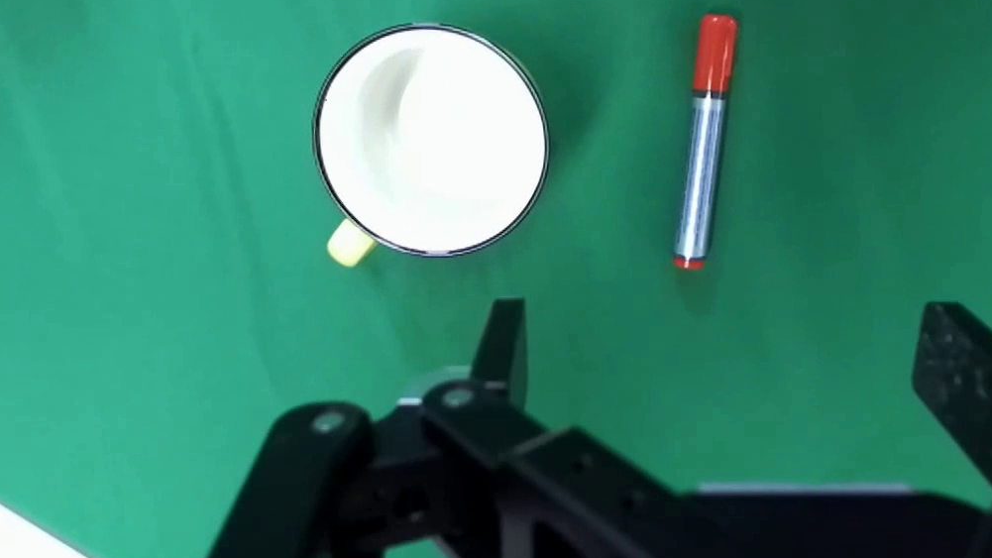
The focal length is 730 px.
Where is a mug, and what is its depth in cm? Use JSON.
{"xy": [429, 118], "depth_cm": 37.1}
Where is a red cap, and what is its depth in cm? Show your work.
Position in the image: (716, 54)
Endpoints: (710, 91), (720, 15)
Size in pixels = √((720 − 710)² + (91 − 15)²) = 77 px
Real size ≈ 3.6 cm
Distance from the camera = focal length × real size / size in pixels = 730 × 3.6 / 77 = 34.1 cm
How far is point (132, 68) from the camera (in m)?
0.368
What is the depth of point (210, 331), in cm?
41.0
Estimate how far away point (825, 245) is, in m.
0.399
